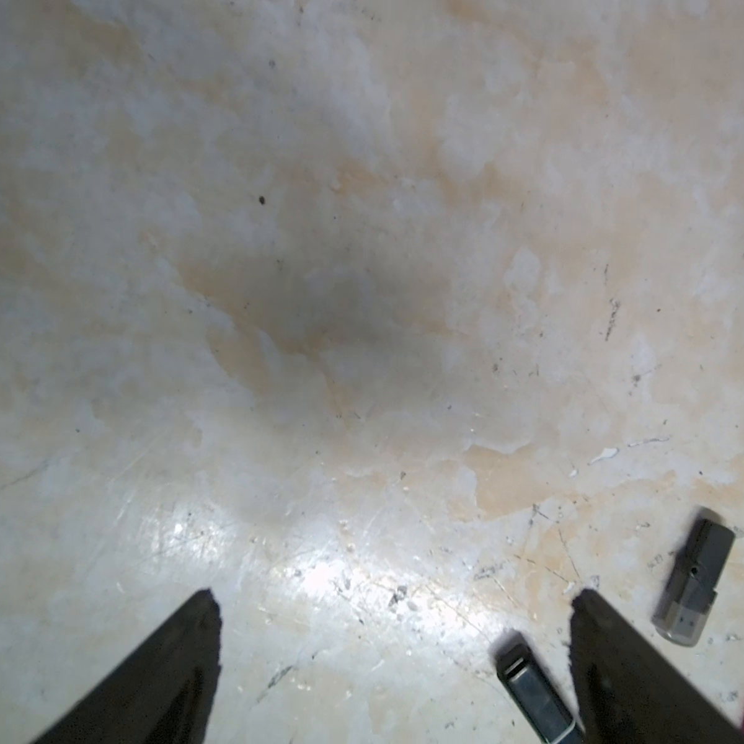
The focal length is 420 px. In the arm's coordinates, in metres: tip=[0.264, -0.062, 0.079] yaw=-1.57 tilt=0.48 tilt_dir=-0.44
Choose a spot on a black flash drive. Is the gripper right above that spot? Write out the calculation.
Black flash drive: pixel (684, 606)
Going straight down, the gripper lands at: (375, 505)
Error right in the image ~ 0.138 m
Error up in the image ~ -0.052 m
Image right, in the arm's axes = (cos(yaw), sin(yaw)) = (cos(-1.57), sin(-1.57)) = (0.001, -1.000)
Image up, in the arm's axes = (-sin(yaw), cos(yaw)) = (1.000, 0.001)
Move = error right * image right + error up * image up = 0.138 * (0.001, -1.000) + (-0.052) * (1.000, 0.001) = (-0.052, -0.138) m
Target = tip + move = (0.264, -0.062) + (-0.052, -0.138) = (0.212, -0.200) m
Distance to move = sqrt((-0.052)**2 + (-0.138)**2) = 0.147 m
Lined up (within 0.02 m)? 0.147 >= 0.02, so no
